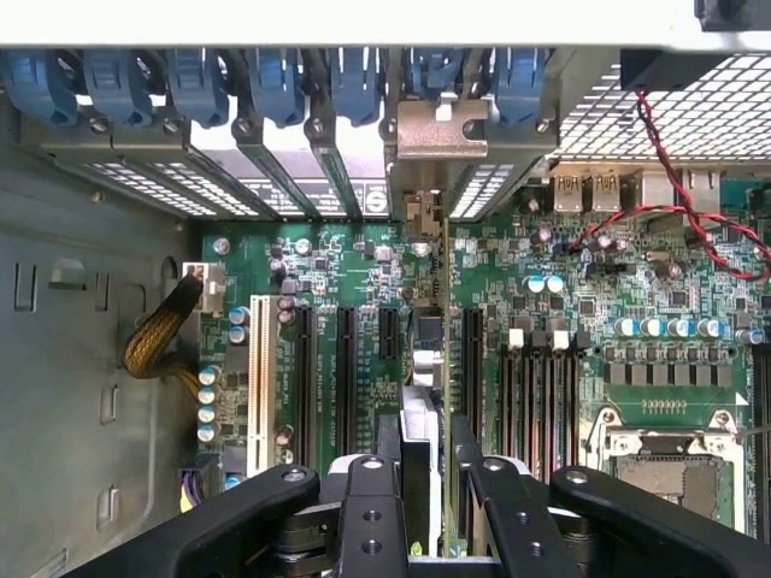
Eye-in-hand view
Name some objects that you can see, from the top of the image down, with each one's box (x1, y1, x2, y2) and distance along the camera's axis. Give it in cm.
blue plastic latch: [166, 48, 229, 128], 11.5 cm
blue plastic latch: [247, 48, 305, 128], 11.7 cm
blue plastic latch: [492, 48, 547, 125], 11.2 cm
blue plastic latch: [329, 48, 382, 126], 11.6 cm
blue plastic latch: [411, 48, 465, 100], 11.8 cm
blue plastic latch: [0, 49, 78, 126], 11.5 cm
blue plastic latch: [83, 49, 153, 128], 11.5 cm
green motherboard: [200, 210, 764, 533], 23.1 cm
white PCI slot: [247, 295, 277, 477], 22.4 cm
black memory slot: [295, 306, 317, 468], 23.0 cm
black memory slot: [335, 307, 358, 456], 22.9 cm
black memory slot: [378, 307, 400, 360], 22.7 cm
black memory slot: [461, 308, 484, 440], 22.7 cm
silver capacitor: [613, 318, 635, 337], 22.5 cm
silver capacitor: [640, 318, 664, 337], 22.5 cm
silver capacitor: [696, 319, 722, 338], 22.5 cm
black memory slot: [499, 344, 522, 458], 22.9 cm
black memory slot: [561, 352, 581, 467], 22.9 cm

